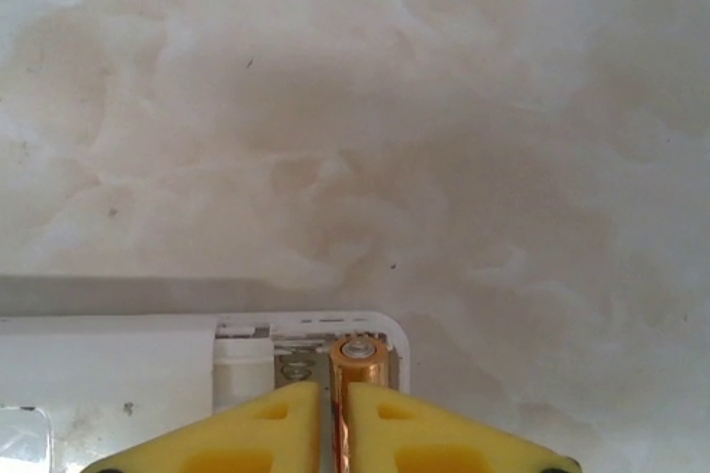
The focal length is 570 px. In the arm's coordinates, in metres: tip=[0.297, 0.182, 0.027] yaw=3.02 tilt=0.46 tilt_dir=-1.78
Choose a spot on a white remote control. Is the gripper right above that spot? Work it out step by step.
White remote control: pixel (44, 379)
Going straight down, the gripper lands at: (330, 373)
Error right in the image ≈ -0.048 m
Error up in the image ≈ 0.005 m
Image right, in the arm's axes = (cos(yaw), sin(yaw)) = (cos(3.02), sin(3.02)) = (-0.993, 0.121)
Image up, in the arm's axes = (-sin(yaw), cos(yaw)) = (-0.121, -0.993)
Move = error right × image right + error up × image up = -0.048 × (-0.993, 0.121) + 0.005 × (-0.121, -0.993) = (0.047, -0.011) m
Goal = tip + move = (0.297, 0.182) + (0.047, -0.011) = (0.344, 0.171) m
Distance to move = √(0.047² + (-0.011)²) = 0.048 m
Lined up (within 0.02 m)? 0.048 ≥ 0.02, so no
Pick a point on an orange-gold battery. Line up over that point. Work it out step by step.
Orange-gold battery: pixel (355, 354)
Going straight down, the gripper lands at: (330, 373)
Error right in the image ≈ 0.004 m
Error up in the image ≈ 0.009 m
Image right, in the arm's axes = (cos(yaw), sin(yaw)) = (cos(3.02), sin(3.02)) = (-0.993, 0.121)
Image up, in the arm's axes = (-sin(yaw), cos(yaw)) = (-0.121, -0.993)
Move = error right × image right + error up × image up = 0.004 × (-0.993, 0.121) + 0.009 × (-0.121, -0.993) = (-0.005, -0.008) m
Goal = tip + move = (0.297, 0.182) + (-0.005, -0.008) = (0.292, 0.174) m
Distance to move = √((-0.005)² + (-0.008)²) = 0.009 m
Lined up already (within 0.02 m)? 0.009 < 0.02, so yes
